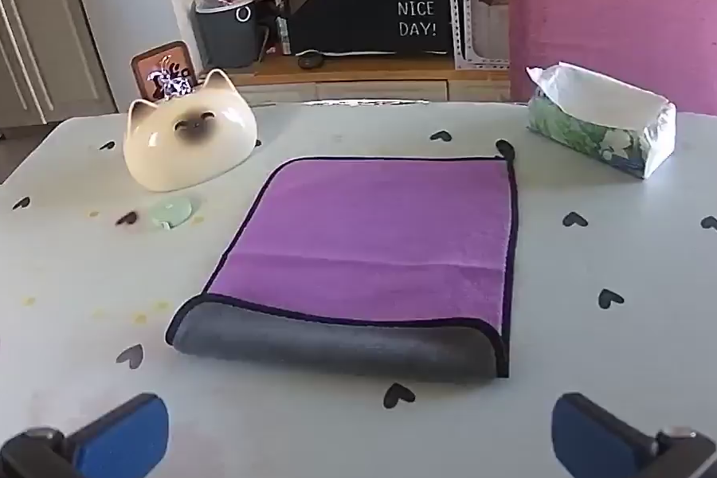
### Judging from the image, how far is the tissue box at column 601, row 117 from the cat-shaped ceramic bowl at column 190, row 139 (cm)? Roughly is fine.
The vector from the tissue box at column 601, row 117 to the cat-shaped ceramic bowl at column 190, row 139 has a length of 48cm.

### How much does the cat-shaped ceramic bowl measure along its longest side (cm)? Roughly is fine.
The longest measurement of the cat-shaped ceramic bowl is around 17cm.

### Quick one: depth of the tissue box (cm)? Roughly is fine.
The depth of the tissue box is 62cm.

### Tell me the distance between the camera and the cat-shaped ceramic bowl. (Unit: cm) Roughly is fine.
Looking through the camera, the cat-shaped ceramic bowl is about 69cm away.

